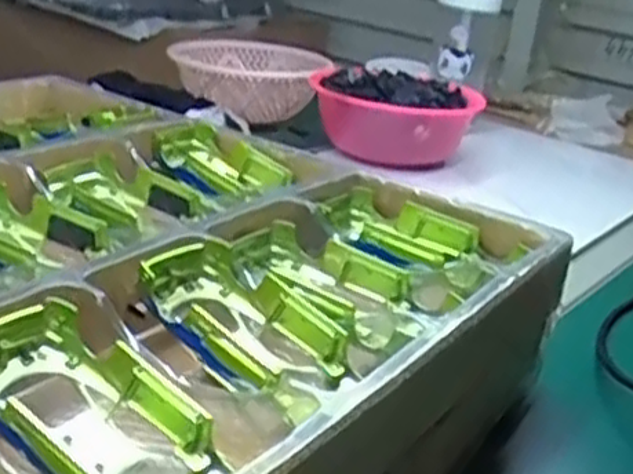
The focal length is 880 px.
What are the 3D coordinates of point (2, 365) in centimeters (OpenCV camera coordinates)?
(-12.5, 5.1, 35.5)

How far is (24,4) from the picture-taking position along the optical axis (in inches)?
57.50

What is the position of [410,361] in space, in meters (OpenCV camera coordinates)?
(0.038, 0.051, 0.355)

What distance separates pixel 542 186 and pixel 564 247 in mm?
875

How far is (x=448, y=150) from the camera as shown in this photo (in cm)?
95.0

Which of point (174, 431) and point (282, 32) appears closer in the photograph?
point (174, 431)

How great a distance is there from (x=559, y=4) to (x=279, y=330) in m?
0.907

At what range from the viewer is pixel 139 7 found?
1.439 metres

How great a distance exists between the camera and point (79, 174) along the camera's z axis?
56.7 cm

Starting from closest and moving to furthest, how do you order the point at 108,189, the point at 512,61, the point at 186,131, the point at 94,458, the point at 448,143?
1. the point at 94,458
2. the point at 108,189
3. the point at 186,131
4. the point at 448,143
5. the point at 512,61

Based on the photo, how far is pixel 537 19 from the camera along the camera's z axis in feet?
3.878

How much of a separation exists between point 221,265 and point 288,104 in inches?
24.23

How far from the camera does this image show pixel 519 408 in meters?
0.517

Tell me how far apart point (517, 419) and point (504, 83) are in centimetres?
79.0

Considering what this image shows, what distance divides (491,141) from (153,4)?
23.55 inches

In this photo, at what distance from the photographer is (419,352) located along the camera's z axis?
363 millimetres

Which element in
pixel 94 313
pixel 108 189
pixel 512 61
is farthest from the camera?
pixel 512 61

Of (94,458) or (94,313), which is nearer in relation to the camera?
(94,458)

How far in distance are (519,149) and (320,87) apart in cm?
45.4

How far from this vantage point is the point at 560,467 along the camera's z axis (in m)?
0.492

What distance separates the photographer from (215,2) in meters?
1.480

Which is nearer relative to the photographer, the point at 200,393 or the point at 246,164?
the point at 200,393

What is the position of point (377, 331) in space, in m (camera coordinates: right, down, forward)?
(0.029, 0.045, 0.421)
